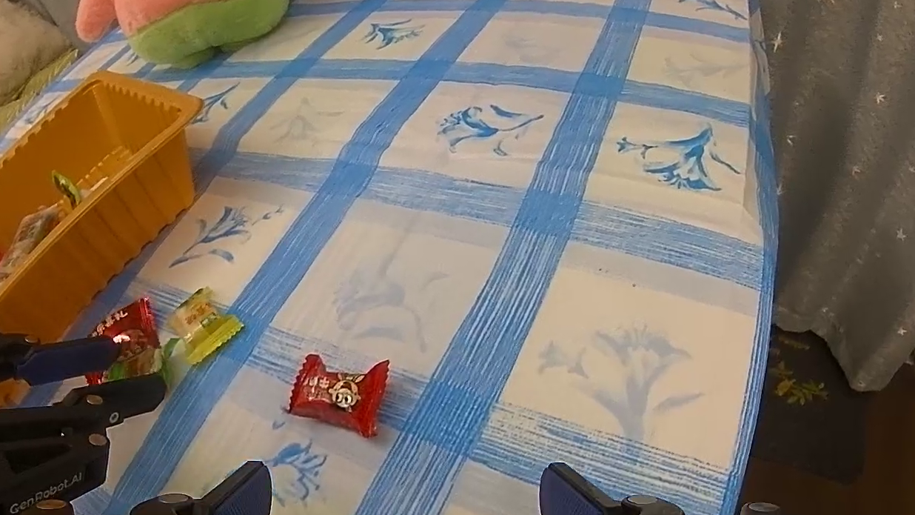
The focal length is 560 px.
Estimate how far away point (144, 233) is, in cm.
31.6
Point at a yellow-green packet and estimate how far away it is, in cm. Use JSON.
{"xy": [199, 323], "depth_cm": 26.1}
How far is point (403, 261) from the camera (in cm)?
26.2
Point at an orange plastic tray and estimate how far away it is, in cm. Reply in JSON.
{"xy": [117, 129], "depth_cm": 39.9}
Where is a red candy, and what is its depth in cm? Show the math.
Pixel: (347, 400)
Endpoints: (295, 382), (381, 400)
Span in pixels = √((381 − 295)² + (400 − 382)²) = 88 px
Actual span ≈ 3.6 cm
Depth = focal length × actual span ÷ span in pixels = 560 × 3.6 ÷ 88 = 22.9 cm
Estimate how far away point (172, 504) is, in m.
0.09
